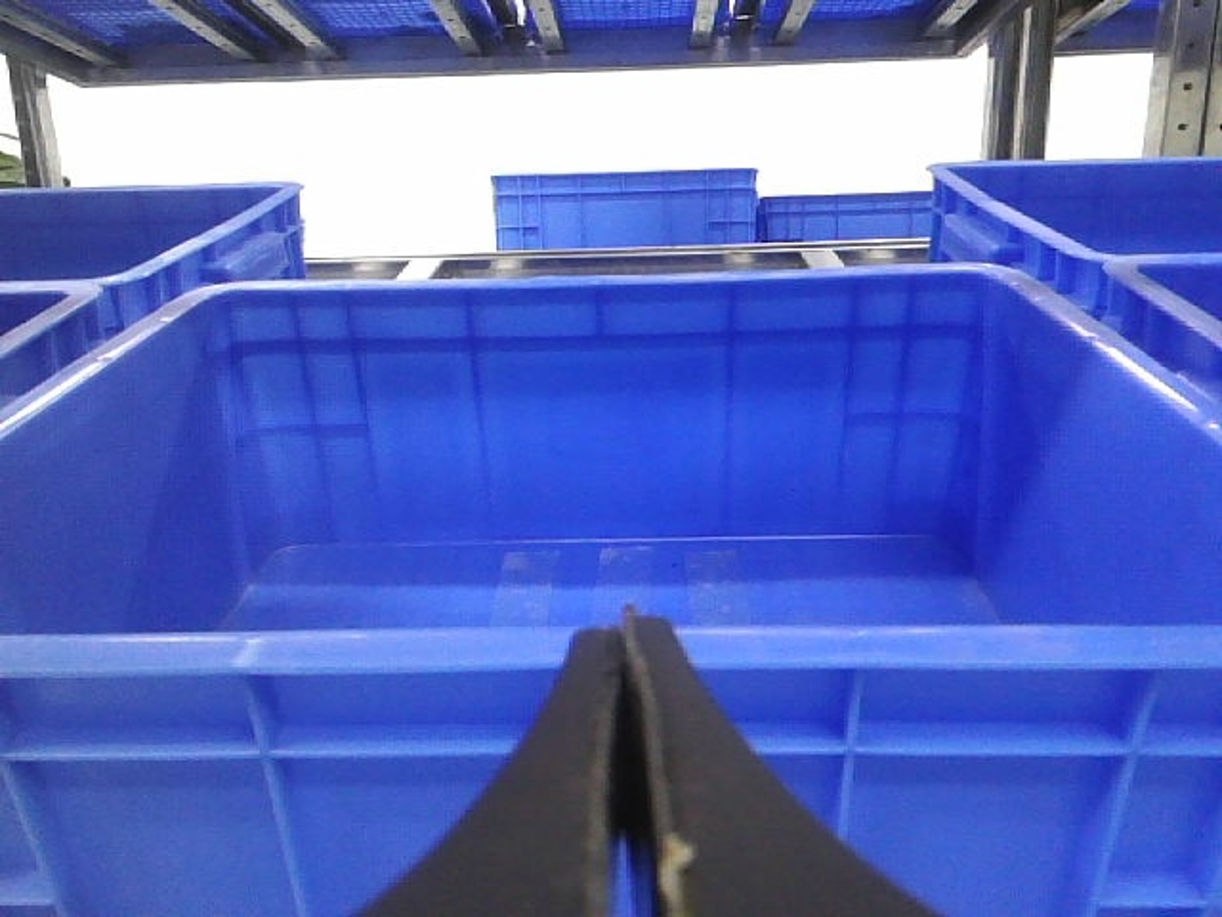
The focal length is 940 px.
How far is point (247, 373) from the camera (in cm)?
51.6
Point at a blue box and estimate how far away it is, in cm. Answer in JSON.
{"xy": [898, 214], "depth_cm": 187.1}
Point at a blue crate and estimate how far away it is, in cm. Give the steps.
Location: (701, 205)
Edge pixels: (498, 213), (757, 205)
Span in the image = √((757 − 498)² + (213 − 205)²) = 259 px
Physical span ≈ 42.6 cm
Depth = focal length × physical span / span in the image = 940 × 42.6 / 259 = 154.6 cm
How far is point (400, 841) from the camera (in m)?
0.24
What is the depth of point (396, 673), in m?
0.21
